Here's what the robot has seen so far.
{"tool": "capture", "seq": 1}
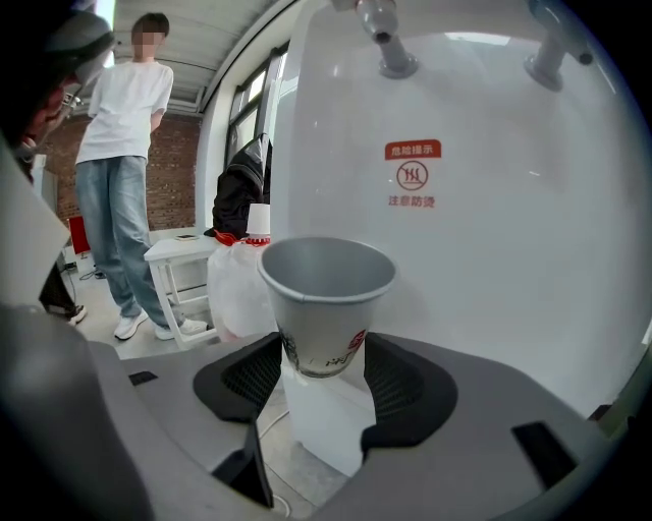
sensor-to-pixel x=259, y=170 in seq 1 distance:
19 inches.
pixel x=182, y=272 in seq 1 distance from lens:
35 inches.
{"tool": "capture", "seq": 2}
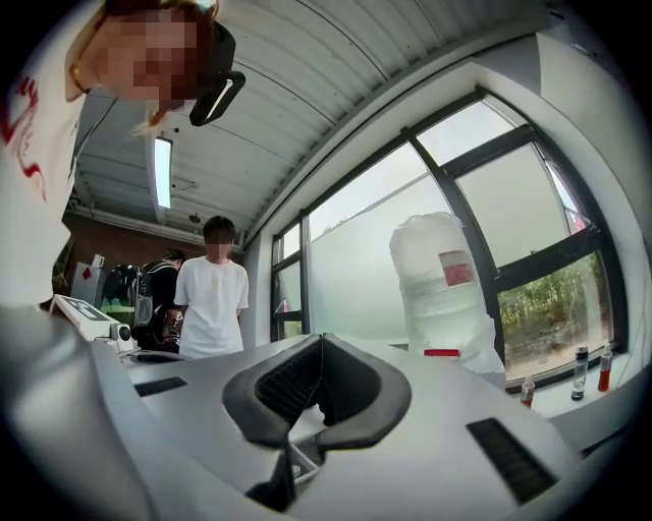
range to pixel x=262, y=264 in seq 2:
103 inches.
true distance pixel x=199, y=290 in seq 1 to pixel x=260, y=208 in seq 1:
43 inches.
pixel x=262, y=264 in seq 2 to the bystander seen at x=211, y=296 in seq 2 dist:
77 inches.
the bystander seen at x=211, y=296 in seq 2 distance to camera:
29 inches.
